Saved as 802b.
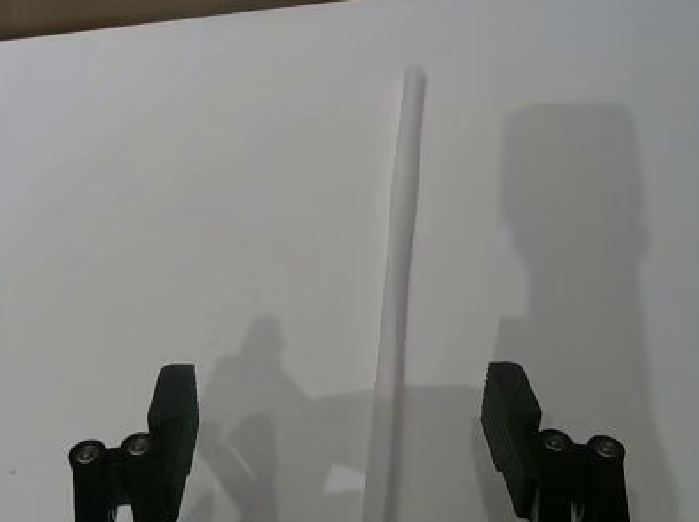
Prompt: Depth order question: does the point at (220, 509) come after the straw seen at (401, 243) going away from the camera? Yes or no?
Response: No

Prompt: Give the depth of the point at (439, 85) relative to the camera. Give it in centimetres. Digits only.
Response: 30.9

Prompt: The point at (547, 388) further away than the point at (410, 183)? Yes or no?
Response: No

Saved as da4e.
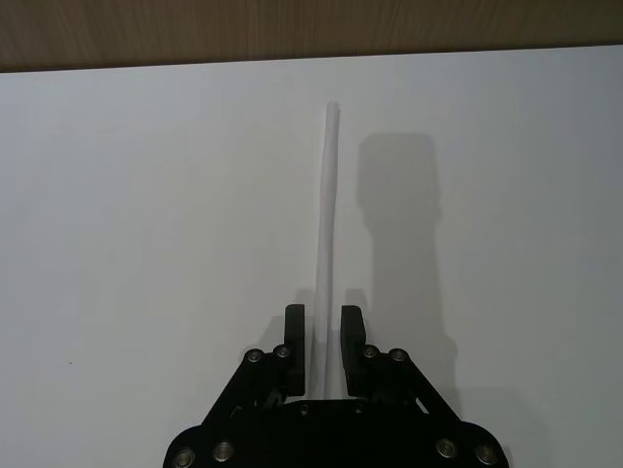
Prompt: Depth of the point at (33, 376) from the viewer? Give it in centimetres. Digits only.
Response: 15.4

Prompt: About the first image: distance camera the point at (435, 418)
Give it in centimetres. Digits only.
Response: 20.2

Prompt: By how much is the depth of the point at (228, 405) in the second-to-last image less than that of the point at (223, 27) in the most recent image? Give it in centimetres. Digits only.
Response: 9.7

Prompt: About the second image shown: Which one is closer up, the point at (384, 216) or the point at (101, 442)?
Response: point at (101, 442)

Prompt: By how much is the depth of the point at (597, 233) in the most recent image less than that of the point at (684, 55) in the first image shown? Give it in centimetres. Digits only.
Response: 10.0

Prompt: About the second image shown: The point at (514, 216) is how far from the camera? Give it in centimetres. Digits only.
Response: 22.9

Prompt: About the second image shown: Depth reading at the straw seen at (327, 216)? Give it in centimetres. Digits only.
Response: 21.5

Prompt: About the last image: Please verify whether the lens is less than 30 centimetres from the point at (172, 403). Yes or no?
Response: Yes

